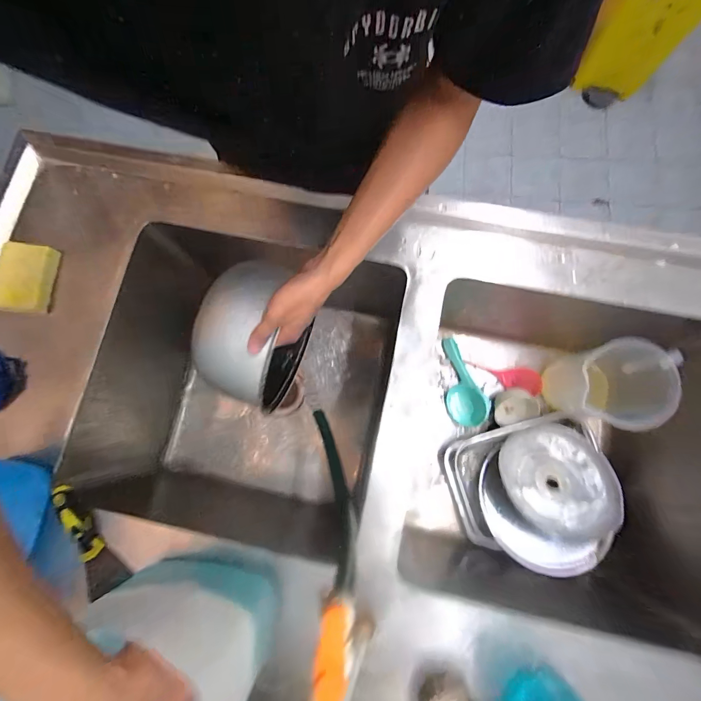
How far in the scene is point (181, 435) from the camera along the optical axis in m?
0.81

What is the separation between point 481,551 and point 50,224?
0.98m

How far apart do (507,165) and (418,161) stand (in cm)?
142.4

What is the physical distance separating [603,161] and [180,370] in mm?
1750

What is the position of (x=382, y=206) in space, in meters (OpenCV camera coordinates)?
(0.035, -0.159, 0.388)

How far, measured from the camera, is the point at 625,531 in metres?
0.65

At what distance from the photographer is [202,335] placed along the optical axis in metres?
0.55

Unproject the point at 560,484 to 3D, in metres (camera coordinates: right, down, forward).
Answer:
(0.421, 0.269, 0.702)

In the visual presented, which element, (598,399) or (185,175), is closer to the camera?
(185,175)

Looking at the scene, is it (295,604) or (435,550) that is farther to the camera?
(435,550)

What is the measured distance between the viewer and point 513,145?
1481 millimetres

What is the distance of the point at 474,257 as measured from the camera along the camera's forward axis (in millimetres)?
563

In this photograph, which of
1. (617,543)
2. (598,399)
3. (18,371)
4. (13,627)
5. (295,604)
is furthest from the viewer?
(598,399)

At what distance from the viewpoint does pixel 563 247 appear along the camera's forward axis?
0.55 metres

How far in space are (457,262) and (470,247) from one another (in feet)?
0.11

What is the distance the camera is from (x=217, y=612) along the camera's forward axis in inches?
14.36

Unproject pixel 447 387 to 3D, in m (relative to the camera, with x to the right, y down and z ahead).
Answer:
(0.225, 0.085, 0.810)

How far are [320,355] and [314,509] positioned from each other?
0.34 meters

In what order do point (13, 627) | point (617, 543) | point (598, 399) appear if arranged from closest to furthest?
point (13, 627) → point (617, 543) → point (598, 399)

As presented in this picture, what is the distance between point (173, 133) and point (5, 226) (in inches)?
12.42

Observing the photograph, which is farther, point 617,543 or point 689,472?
point 617,543

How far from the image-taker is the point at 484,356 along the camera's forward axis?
820mm

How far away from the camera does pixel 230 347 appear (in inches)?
22.13
